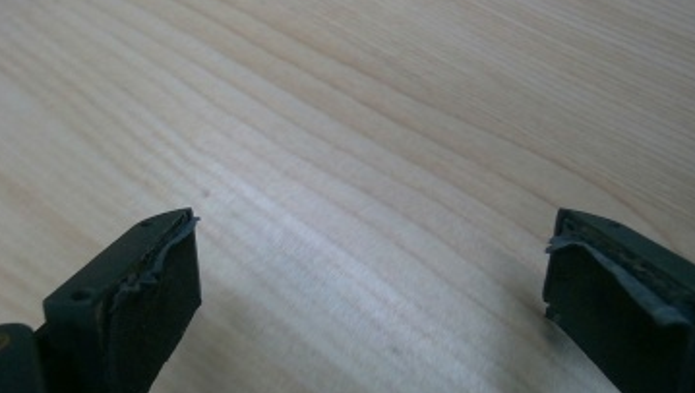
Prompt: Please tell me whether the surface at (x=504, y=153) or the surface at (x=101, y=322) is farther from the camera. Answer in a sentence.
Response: The surface at (x=504, y=153), it's more distant.

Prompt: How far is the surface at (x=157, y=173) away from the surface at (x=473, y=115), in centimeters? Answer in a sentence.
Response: It comes to 10.3 centimeters.

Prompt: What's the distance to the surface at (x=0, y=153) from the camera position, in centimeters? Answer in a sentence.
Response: The depth is 13.6 centimeters.

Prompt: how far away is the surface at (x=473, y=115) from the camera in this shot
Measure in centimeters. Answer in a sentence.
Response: It's 13.7 centimeters away.

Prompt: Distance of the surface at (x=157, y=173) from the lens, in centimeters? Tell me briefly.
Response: About 13.1 centimeters.

